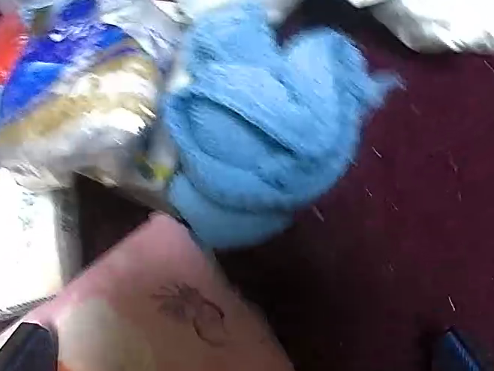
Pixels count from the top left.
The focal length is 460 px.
- Give the 3D coordinates of the pink tissue pack relative to the camera origin, in millimeters, with the axis convention x right, y down, z forward.
= -18, 38, 103
